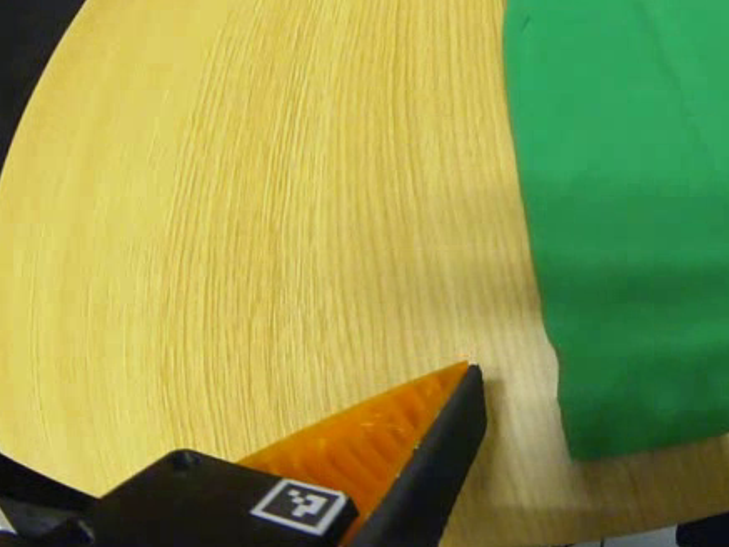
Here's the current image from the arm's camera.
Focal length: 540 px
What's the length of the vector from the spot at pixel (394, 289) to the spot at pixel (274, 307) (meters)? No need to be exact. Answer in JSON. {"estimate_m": 0.05}
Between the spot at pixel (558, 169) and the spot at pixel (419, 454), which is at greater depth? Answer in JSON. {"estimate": "spot at pixel (558, 169)"}
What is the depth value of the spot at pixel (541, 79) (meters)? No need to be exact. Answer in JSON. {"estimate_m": 0.20}
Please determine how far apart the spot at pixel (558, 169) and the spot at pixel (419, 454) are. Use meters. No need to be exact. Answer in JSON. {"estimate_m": 0.13}
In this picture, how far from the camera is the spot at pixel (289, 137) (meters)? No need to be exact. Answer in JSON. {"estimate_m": 0.24}
